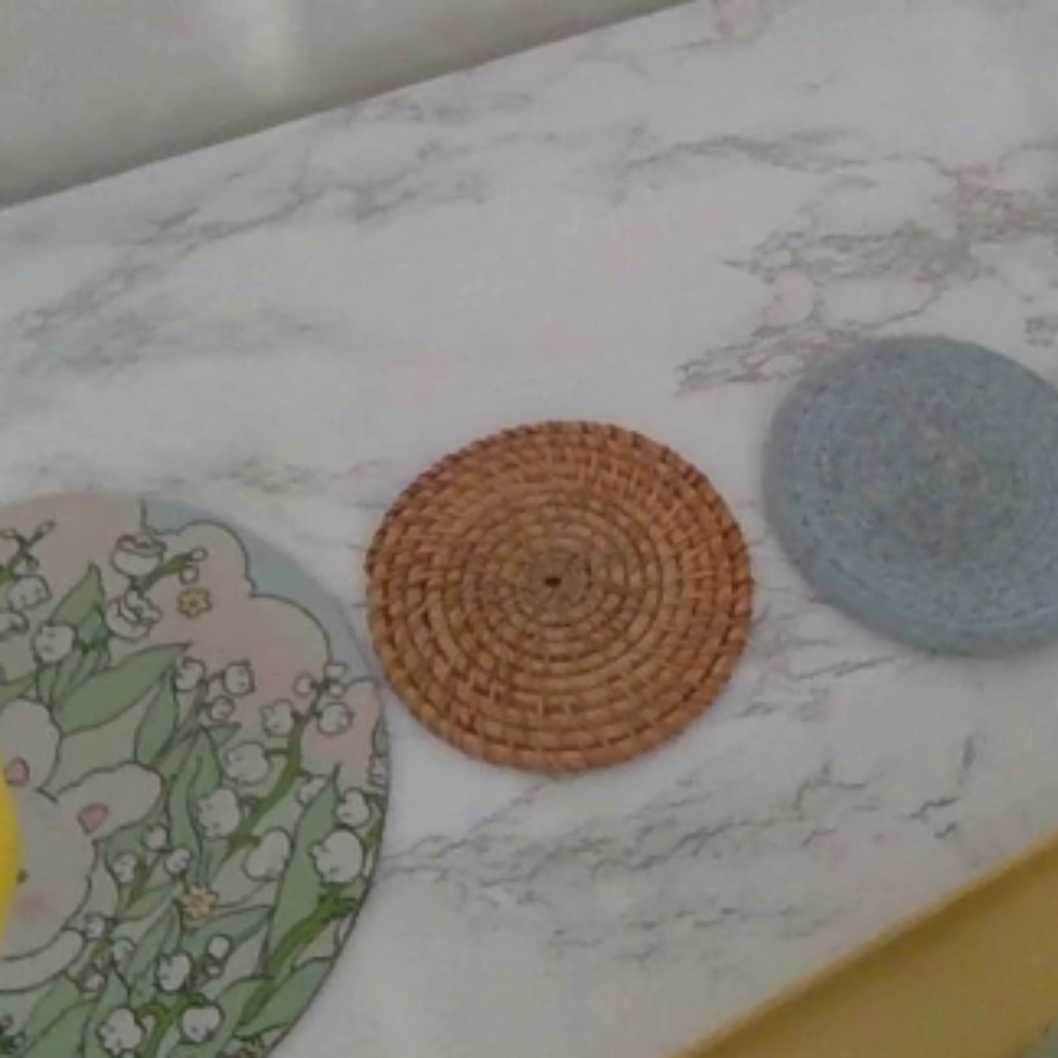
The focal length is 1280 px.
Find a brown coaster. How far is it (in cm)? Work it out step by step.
Pixel: (560, 573)
Opposite edges: (370, 595), (749, 595)
Size in the image = 749 - 370 = 379 px
True size ≈ 10.5 cm
Depth = focal length · true size / size in the image = 1280 · 10.5 / 379 = 35.5 cm
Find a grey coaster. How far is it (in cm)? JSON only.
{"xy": [945, 504], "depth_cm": 37.4}
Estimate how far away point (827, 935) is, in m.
0.309
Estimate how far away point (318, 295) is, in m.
0.421
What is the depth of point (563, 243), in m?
0.437
